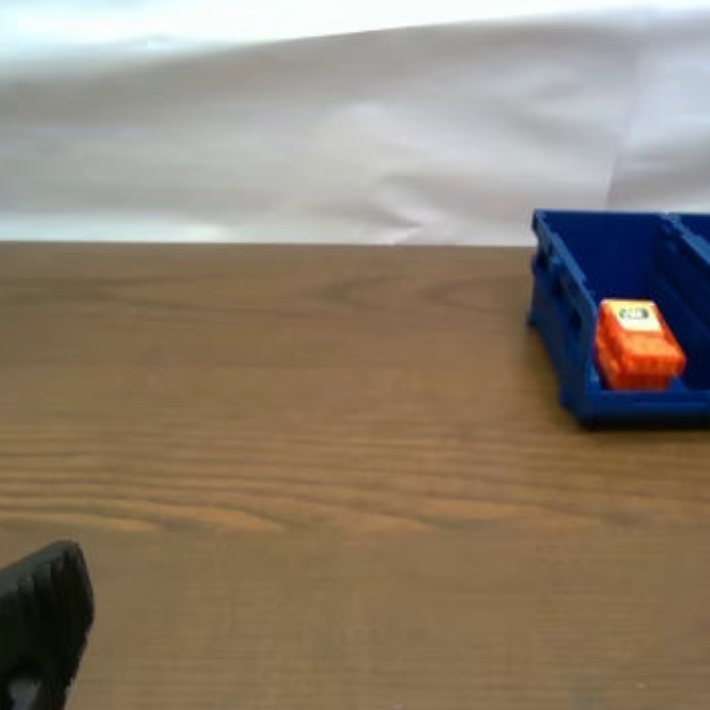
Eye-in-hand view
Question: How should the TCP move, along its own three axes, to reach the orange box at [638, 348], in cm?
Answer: right by 12.7 cm, down by 10.0 cm, forward by 28.4 cm

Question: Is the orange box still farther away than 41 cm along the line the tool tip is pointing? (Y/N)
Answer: N

